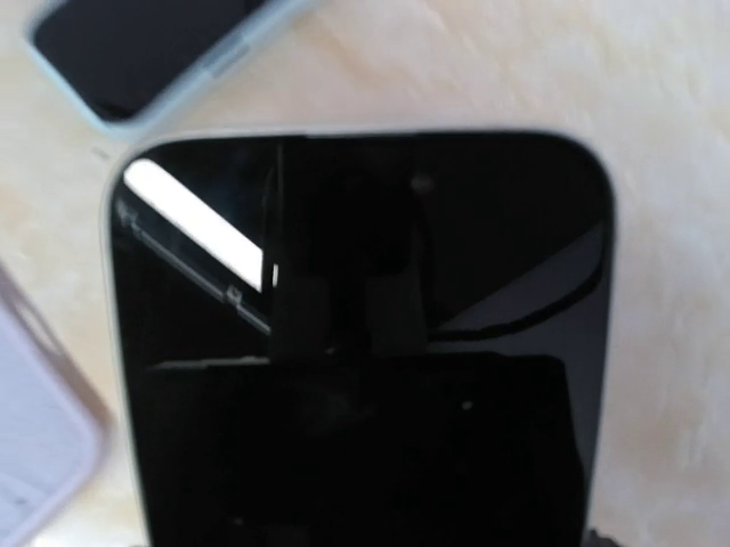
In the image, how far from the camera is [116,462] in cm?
18.1

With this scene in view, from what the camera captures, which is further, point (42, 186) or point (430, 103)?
point (430, 103)

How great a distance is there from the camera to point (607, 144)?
0.761 ft

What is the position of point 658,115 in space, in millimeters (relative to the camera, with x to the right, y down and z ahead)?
(135, -71, 240)

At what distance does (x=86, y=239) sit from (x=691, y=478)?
246 millimetres

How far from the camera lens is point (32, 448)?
0.586 ft

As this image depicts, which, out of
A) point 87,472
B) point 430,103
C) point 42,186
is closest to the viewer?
point 87,472

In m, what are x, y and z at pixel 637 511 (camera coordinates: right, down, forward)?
(0.104, 0.089, 0.196)

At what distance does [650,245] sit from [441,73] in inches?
4.37

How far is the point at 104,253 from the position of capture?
0.198 metres

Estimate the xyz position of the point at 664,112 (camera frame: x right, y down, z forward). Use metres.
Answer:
(0.138, -0.073, 0.240)

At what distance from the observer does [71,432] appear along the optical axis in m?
0.182

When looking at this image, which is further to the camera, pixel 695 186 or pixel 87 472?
pixel 695 186

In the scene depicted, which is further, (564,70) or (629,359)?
(564,70)

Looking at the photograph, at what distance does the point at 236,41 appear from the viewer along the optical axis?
0.687 feet

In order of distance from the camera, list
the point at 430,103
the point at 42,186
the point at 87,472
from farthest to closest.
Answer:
the point at 430,103 > the point at 42,186 > the point at 87,472

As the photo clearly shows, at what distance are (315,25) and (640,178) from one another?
0.494ft

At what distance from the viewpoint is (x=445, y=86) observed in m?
0.229

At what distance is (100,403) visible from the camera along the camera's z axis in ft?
0.608

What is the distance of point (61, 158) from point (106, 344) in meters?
0.074

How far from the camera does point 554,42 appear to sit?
24.2 centimetres

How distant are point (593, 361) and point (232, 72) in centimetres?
17.9

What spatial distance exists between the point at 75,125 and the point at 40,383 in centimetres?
9.8
